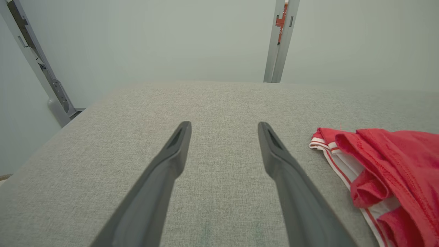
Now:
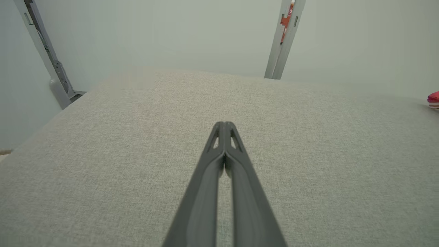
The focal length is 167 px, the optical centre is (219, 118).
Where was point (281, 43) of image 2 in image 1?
[278, 43]
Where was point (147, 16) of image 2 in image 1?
[141, 29]
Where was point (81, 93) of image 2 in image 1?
[81, 110]
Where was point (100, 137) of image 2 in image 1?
[90, 162]
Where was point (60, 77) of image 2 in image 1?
[60, 95]
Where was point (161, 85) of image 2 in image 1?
[155, 99]
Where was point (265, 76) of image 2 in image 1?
[264, 79]
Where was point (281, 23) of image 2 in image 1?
[276, 24]
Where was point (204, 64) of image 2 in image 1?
[202, 72]
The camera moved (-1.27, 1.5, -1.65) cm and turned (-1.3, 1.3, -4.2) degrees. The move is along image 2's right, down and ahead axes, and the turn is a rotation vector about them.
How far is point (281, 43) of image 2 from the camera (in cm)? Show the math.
Match in image 1: (278, 43)
Lens distortion: small
Without the rotation = (278, 43) rotated by (1.3, -1.3, 4.2) degrees = (280, 43)
Parallax in x = 280 − 281 = -1 px, too small to triangulate
Estimated depth ≈ 67.8 cm
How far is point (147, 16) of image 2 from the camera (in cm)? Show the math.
Match in image 1: (141, 29)
Lens distortion: small
Without the rotation = (141, 29) rotated by (1.3, -1.3, 4.2) degrees = (142, 17)
Parallax in x = 142 − 147 = -5 px, too small to triangulate
Estimated depth ≈ 64.0 cm
